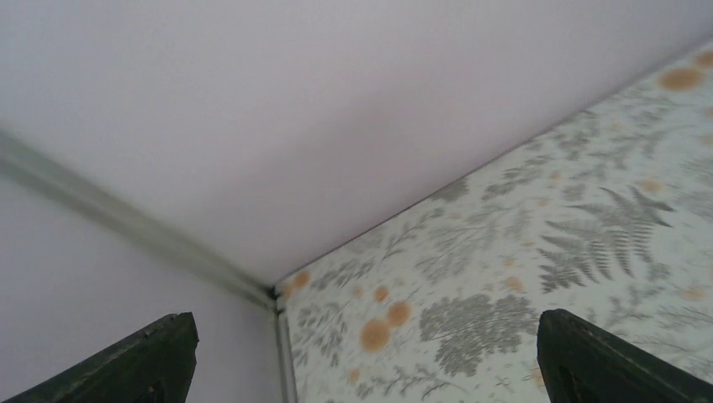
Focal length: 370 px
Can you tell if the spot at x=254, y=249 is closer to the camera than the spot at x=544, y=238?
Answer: No.
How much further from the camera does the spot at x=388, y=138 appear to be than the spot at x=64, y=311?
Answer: The gap is 13.8 cm.
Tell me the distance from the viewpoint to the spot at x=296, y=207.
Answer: It's about 50.3 cm away.
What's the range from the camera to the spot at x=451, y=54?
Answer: 39.5 cm or so.
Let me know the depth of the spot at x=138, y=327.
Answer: Estimated at 37.6 cm.
